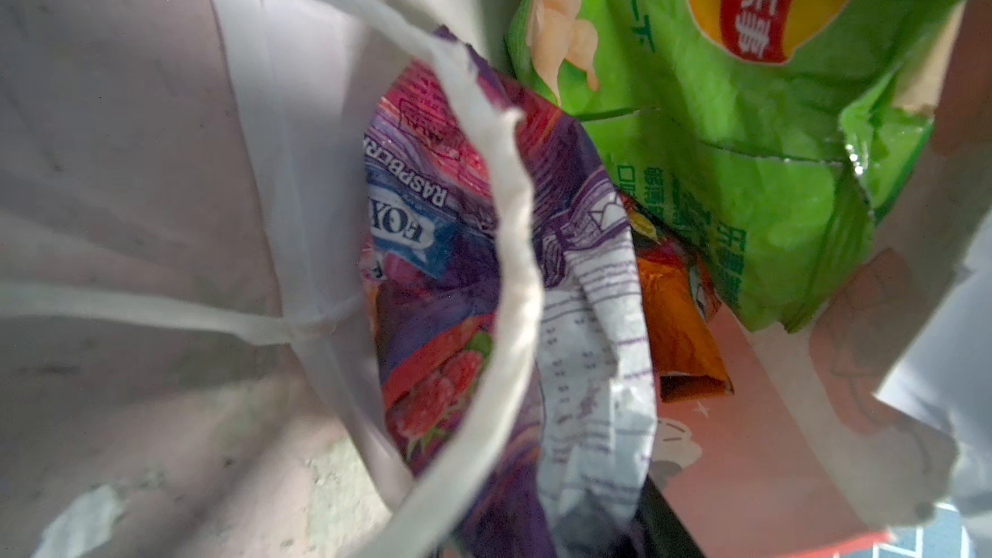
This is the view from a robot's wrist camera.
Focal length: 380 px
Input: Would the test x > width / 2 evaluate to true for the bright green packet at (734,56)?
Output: yes
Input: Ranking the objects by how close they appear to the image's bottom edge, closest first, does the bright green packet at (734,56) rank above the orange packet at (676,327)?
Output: no
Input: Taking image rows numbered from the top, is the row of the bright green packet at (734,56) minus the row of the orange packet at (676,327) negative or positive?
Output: negative
